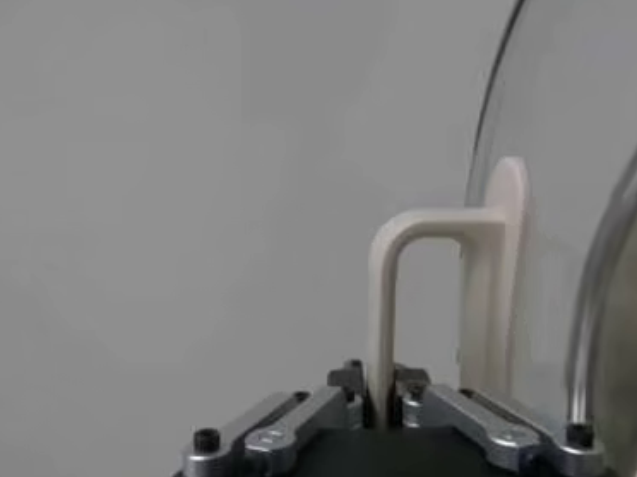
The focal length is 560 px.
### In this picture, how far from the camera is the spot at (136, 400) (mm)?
Depth: 594 millimeters.

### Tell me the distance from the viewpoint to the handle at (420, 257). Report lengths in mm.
About 542 millimeters from the camera.

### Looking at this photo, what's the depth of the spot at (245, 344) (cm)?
It's about 57.3 centimeters away.

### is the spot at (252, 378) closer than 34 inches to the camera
Yes

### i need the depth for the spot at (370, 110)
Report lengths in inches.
Close to 20.2 inches.

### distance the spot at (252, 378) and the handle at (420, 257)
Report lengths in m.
Close to 0.212 meters.

